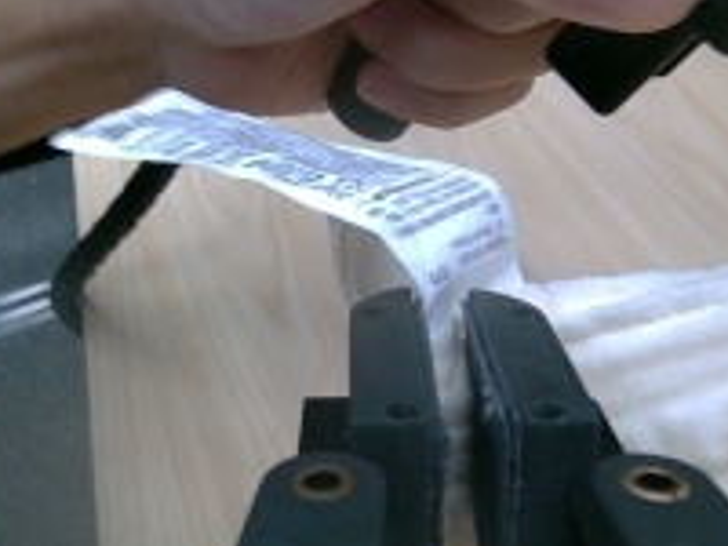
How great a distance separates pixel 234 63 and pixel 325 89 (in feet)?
0.082

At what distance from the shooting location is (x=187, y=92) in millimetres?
186

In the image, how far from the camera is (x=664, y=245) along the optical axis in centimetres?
28.1

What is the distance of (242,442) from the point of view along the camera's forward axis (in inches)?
9.87

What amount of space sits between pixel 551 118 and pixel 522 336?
0.882 ft

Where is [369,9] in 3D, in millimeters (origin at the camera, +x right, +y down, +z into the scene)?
(1, -54, 166)

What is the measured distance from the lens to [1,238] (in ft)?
4.877

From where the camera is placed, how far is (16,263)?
142.4 cm

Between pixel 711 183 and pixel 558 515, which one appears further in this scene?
pixel 711 183

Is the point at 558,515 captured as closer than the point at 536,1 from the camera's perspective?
Yes

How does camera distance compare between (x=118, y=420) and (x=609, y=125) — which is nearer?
(x=118, y=420)

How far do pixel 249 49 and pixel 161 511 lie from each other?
141mm

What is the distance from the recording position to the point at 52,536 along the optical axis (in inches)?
39.75

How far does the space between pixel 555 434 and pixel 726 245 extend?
0.230 meters

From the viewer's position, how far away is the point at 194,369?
276mm

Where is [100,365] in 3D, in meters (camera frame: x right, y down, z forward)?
(-0.095, 0.034, 0.286)

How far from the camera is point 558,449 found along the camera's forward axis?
75mm

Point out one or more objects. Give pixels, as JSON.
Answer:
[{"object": "care label", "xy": [329, 176]}]
